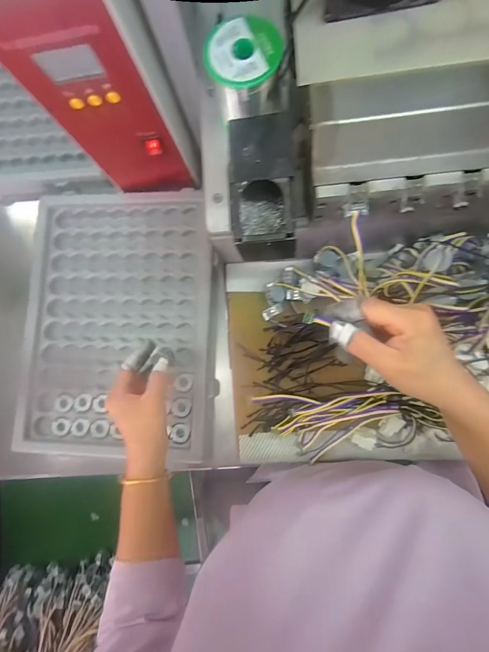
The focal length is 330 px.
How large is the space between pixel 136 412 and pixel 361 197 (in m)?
0.30

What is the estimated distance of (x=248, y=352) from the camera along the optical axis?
16.91 inches

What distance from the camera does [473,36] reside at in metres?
0.25

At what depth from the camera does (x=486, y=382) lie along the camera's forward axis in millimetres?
359

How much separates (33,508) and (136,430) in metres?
0.73

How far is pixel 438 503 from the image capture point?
23.7 cm

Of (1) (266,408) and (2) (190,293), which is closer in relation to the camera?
(1) (266,408)

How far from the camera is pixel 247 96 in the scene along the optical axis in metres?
0.31

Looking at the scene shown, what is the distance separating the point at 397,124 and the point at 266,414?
14.35 inches

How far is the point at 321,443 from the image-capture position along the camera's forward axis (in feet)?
1.34

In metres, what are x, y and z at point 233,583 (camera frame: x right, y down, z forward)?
(-0.007, 0.169, 0.216)

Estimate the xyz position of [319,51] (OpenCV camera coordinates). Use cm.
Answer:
(6.0, -21.8, 25.9)

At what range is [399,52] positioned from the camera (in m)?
0.26

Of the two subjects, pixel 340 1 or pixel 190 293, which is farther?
pixel 190 293

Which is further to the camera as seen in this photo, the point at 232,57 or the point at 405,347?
the point at 232,57

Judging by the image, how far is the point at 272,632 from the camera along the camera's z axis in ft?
0.62

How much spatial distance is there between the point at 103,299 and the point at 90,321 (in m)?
0.04

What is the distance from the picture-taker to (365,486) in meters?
0.26

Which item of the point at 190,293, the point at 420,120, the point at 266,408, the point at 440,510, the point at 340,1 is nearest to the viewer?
the point at 440,510

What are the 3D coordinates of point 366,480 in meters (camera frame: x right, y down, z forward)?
(0.097, 0.124, 0.261)

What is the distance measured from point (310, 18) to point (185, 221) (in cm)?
29.7

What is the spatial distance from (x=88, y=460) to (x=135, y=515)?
15.5 centimetres

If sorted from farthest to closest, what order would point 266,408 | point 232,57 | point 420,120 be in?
1. point 266,408
2. point 420,120
3. point 232,57
